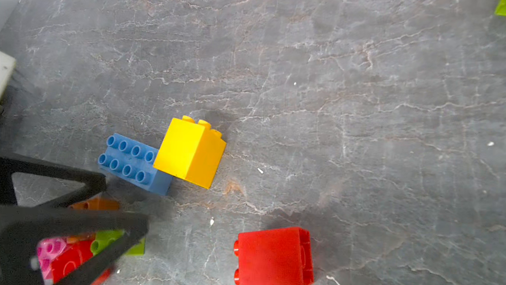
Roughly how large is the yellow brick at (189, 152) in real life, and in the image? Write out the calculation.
Physical span ≈ 4.3 cm
Edge pixels: (180, 178), (202, 120)
Apparent span = √((202 - 180)² + (178 - 120)²) = 62 px
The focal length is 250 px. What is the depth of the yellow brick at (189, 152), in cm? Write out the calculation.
Distance = focal length × physical span / apparent span = 250 × 4.3 / 62 = 17.3 cm
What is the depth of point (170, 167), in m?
0.182
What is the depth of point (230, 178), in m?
0.202
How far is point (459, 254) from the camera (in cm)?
14.6
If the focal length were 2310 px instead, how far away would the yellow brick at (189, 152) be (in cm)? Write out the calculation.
Distance = focal length × physical span / apparent span = 2310 × 4.3 / 62 = 160.2 cm
